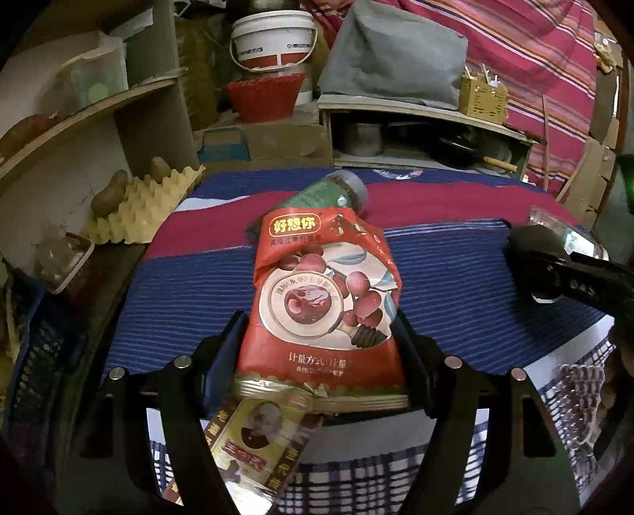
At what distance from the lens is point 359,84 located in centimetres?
68.5

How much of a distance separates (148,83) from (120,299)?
0.44 m

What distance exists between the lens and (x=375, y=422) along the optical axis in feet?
0.42

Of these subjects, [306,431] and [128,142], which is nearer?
[306,431]

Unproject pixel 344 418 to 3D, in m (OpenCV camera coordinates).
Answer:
(0.018, 0.107, 0.131)

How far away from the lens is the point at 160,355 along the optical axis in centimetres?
15.9

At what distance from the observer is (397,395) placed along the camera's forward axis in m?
0.08

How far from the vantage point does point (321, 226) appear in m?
0.12

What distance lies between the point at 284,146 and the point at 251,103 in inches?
6.37

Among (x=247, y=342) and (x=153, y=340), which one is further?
(x=153, y=340)

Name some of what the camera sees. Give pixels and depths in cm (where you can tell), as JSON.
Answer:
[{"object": "white bucket", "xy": [274, 35]}, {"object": "green-labelled jar", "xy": [337, 194], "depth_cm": 23.2}, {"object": "red jujube snack bag", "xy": [321, 293], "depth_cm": 10.6}, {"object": "yellow wrapper", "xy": [253, 447], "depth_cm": 10.2}, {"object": "red basket", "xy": [261, 94], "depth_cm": 53.0}, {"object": "striped cloth", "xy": [178, 300], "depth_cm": 20.1}]

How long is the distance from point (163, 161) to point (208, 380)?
641 millimetres

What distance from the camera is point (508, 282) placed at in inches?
7.76

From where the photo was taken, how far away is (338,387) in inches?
3.28

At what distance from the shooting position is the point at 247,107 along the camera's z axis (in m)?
0.56

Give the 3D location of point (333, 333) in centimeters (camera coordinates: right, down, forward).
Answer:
(0.7, 3.3, 9.7)

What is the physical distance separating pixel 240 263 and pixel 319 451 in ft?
0.60

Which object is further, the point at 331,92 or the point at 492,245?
the point at 331,92
